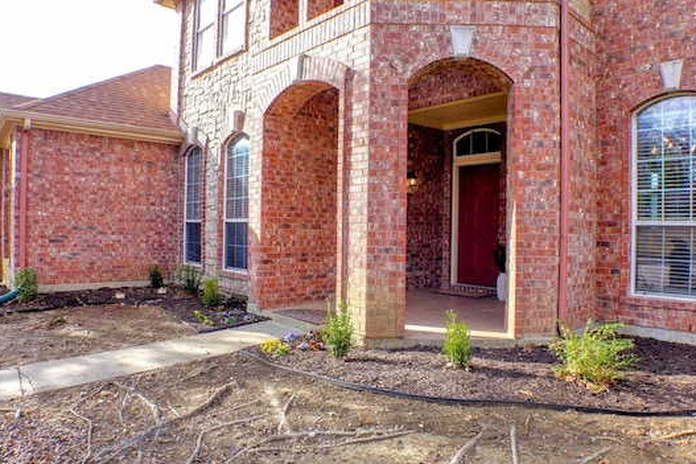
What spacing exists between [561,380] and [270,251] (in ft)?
15.1

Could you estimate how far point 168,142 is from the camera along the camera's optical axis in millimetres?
10876

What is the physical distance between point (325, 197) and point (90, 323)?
4.07 metres

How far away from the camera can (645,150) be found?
5.96 m

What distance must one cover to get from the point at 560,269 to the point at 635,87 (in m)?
2.58

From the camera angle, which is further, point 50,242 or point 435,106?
point 50,242

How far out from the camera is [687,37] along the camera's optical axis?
556cm

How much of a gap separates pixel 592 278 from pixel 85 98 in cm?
1045

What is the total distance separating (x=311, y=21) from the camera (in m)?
6.65

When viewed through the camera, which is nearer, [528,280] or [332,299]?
[528,280]

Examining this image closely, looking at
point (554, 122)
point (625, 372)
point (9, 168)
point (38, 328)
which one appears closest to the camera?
point (625, 372)

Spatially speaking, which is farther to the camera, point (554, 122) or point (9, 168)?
point (9, 168)

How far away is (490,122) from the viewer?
8889 mm

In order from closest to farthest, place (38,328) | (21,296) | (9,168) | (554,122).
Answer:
(554,122), (38,328), (21,296), (9,168)

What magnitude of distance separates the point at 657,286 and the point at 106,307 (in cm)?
859

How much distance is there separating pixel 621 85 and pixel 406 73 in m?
2.88

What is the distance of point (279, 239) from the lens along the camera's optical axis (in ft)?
24.9

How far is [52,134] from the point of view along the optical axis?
972 centimetres

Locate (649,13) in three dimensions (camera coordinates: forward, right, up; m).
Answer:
(5.86, 3.78, 2.73)

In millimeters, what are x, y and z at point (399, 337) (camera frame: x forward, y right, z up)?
(5564, 608, -1237)

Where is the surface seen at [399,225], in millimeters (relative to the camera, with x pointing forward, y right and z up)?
(5535, 602, 75)

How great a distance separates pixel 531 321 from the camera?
17.8 ft

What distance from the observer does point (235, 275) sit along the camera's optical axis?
8.86m
